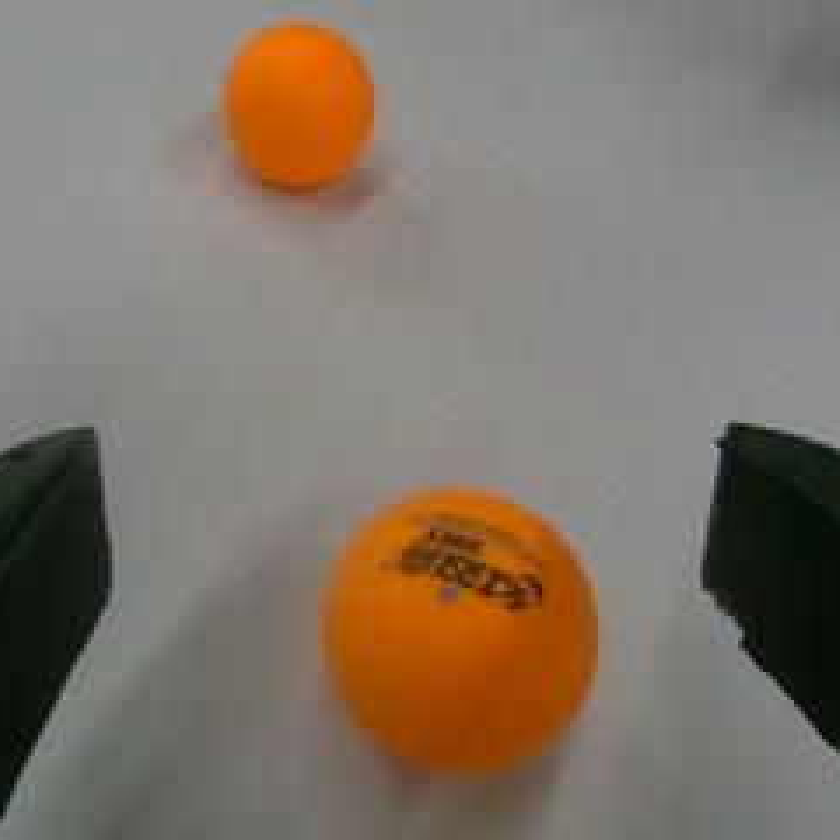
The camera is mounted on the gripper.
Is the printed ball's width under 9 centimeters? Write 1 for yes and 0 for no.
1
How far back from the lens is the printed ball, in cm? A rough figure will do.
9 centimeters
